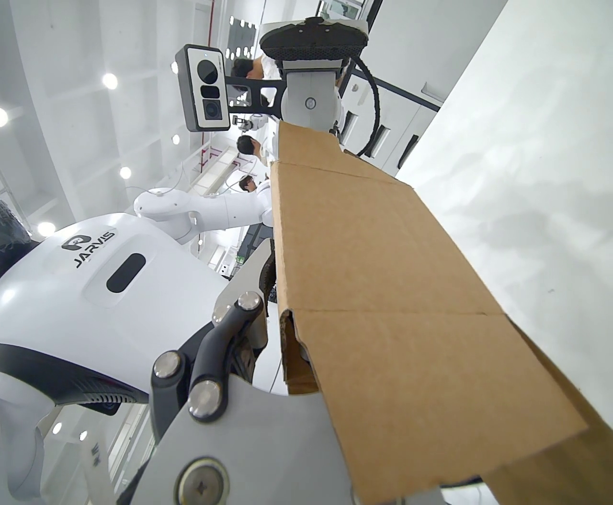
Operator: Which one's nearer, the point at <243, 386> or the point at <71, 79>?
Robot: The point at <243, 386>.
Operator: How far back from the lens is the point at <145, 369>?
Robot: 0.29 m.
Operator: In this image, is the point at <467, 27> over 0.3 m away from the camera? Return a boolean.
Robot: True
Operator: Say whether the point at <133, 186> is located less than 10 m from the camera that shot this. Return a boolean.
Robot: True
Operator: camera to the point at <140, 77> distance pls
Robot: 4.05 m.
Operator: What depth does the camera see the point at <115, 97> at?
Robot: 3.74 m.
